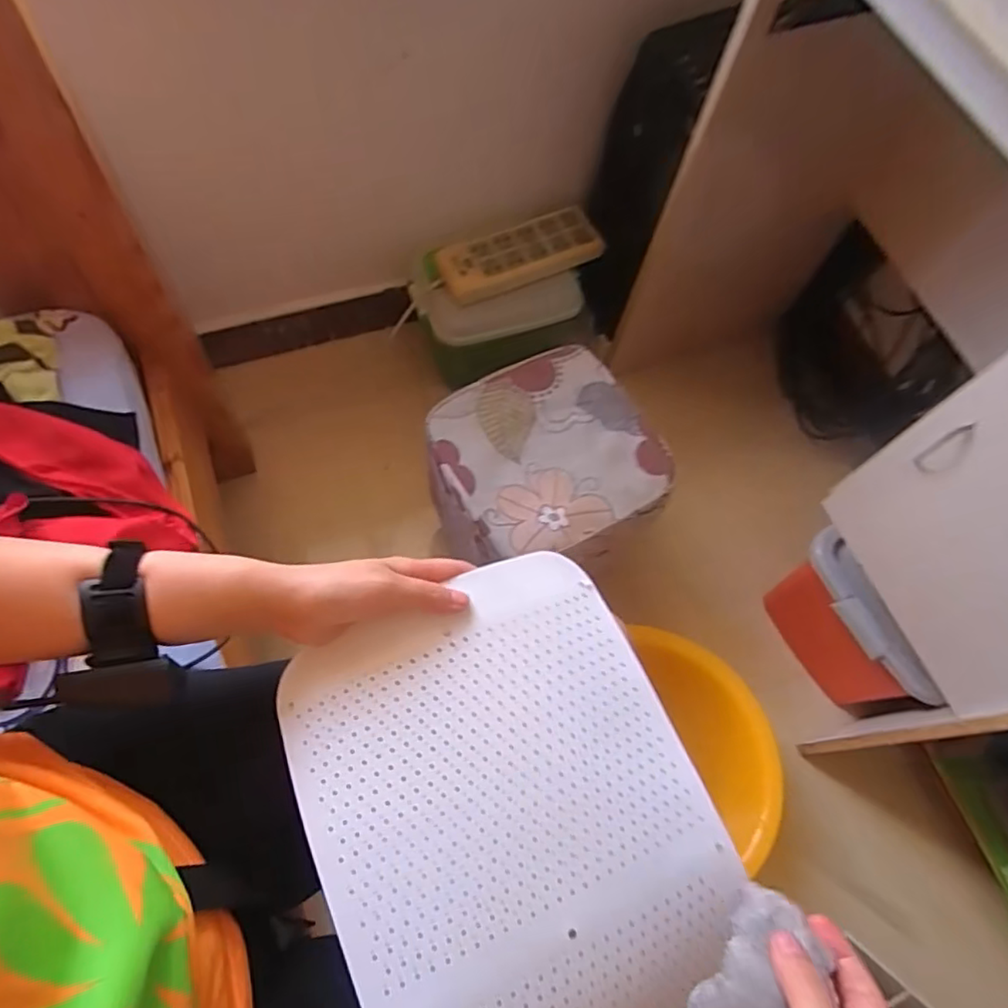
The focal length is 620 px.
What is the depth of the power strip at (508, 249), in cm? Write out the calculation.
Endpoints: (437, 282), (595, 229)
Real size ≈ 26.5 cm
Size in pixels = √((595 − 437)² + (282 − 229)²) = 167 px
Depth = focal length × real size ÷ size in pixels = 620 × 26.5 ÷ 167 = 98.4 cm
